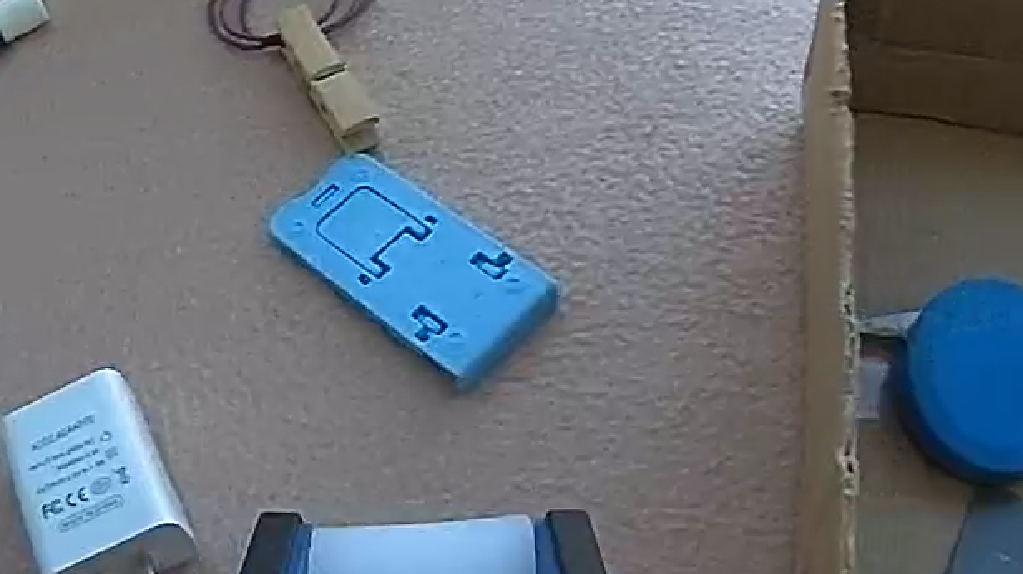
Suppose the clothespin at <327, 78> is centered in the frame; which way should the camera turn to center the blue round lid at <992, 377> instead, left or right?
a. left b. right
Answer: b
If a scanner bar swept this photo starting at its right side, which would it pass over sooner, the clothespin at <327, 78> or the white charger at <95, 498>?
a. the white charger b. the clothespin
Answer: b
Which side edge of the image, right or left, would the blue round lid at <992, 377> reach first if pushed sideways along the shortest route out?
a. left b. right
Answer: b
